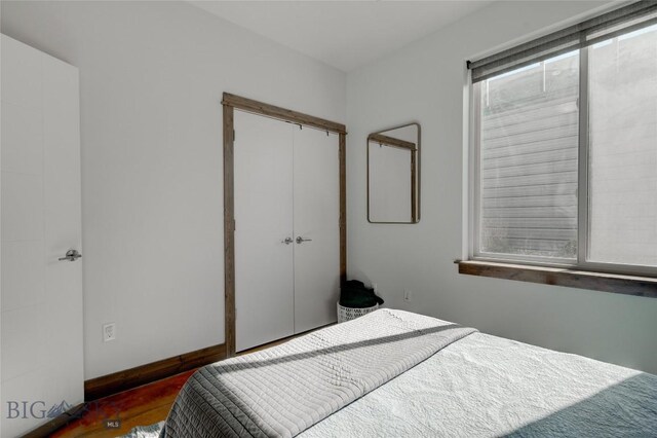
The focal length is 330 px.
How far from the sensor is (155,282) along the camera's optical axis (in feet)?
7.54

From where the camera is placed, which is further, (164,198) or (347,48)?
(347,48)

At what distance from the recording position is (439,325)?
1.68 m

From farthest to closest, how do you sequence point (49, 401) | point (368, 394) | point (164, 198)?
1. point (164, 198)
2. point (49, 401)
3. point (368, 394)

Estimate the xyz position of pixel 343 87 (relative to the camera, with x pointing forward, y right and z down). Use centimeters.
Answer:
(359, 16, -142)

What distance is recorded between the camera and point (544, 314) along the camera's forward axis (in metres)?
2.22

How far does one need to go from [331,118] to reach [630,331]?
9.38 feet

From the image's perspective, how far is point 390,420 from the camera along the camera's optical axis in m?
0.93

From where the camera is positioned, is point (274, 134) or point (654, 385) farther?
point (274, 134)

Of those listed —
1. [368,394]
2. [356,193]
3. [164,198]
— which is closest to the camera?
[368,394]

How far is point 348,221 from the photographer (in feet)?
11.9

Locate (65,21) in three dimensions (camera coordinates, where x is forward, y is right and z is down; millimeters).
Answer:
(1939, -1545, -1159)

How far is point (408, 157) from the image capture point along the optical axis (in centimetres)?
302

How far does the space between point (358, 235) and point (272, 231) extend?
989 mm

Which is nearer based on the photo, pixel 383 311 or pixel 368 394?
pixel 368 394

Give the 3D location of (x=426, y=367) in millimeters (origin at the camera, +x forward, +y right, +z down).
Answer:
(1251, 371, 561)

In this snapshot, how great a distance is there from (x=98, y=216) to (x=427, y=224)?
244 centimetres

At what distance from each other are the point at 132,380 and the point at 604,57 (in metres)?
3.65

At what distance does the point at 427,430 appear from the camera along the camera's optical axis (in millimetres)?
891

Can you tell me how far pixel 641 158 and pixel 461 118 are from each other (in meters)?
1.13

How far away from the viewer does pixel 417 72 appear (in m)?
2.94

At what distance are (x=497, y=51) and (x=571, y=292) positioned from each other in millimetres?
1785

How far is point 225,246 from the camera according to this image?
104 inches
